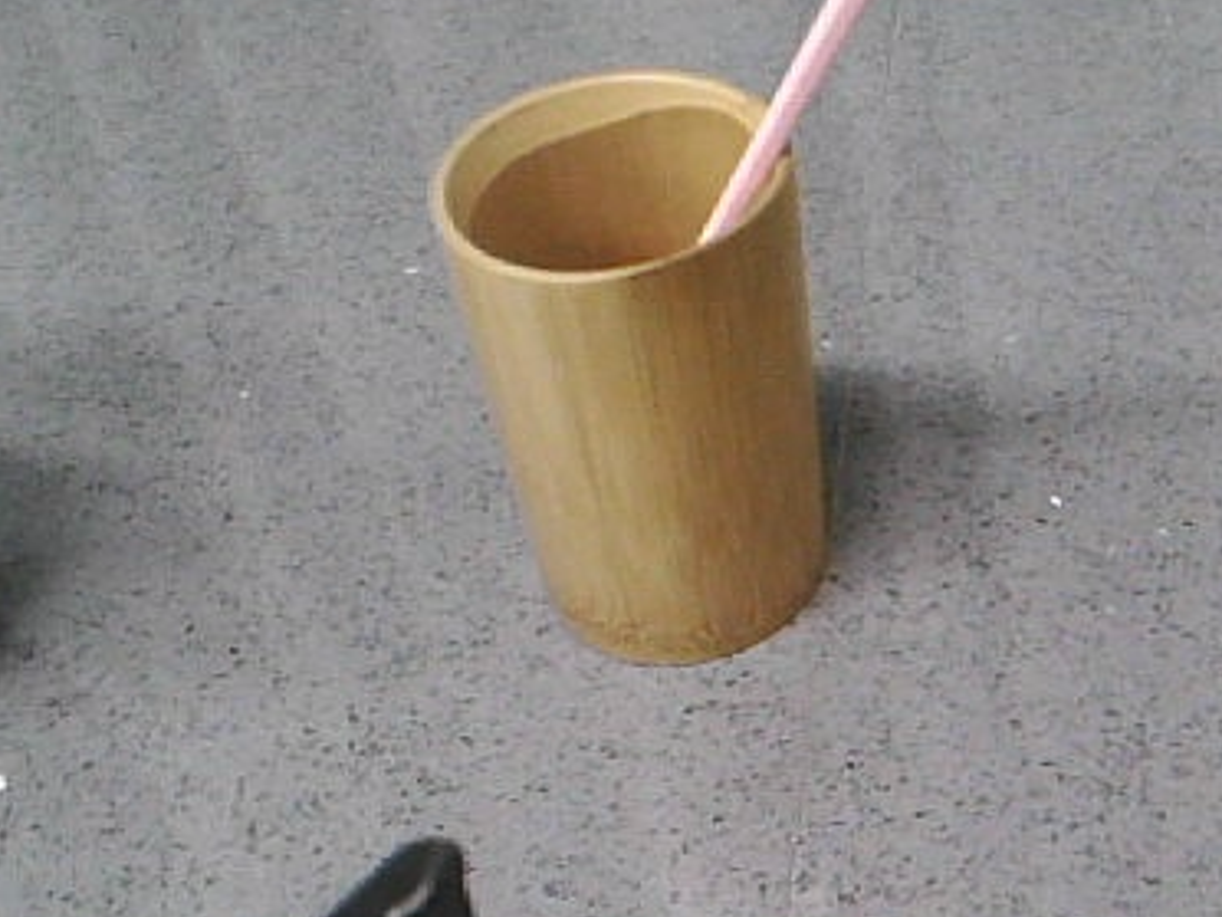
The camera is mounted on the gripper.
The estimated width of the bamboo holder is 7.5 cm.
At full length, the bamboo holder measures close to 14.7 cm.
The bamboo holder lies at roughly 34.6 cm from the camera.
